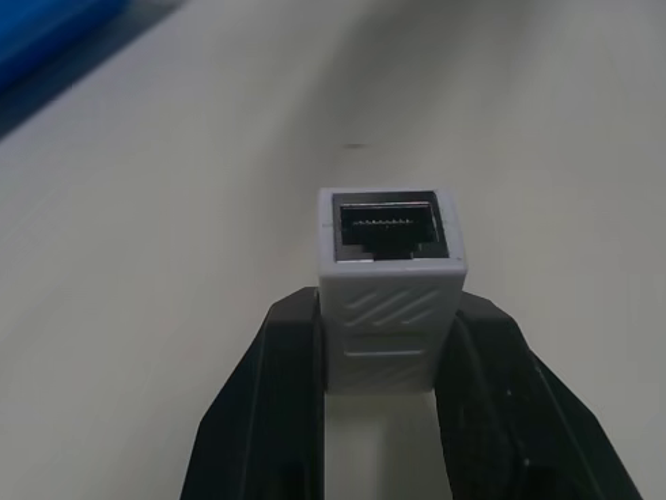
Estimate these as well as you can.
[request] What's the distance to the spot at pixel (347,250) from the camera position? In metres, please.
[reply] 0.077 metres or so.
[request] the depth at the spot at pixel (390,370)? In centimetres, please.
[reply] That's 9.0 centimetres.
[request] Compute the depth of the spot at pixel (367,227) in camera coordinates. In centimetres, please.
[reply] About 8.0 centimetres.
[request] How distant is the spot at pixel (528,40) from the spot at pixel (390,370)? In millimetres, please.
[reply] Approximately 170 millimetres.
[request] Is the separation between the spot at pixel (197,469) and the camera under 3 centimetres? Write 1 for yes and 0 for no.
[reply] 0
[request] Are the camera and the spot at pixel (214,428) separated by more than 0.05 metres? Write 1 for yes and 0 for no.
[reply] 1
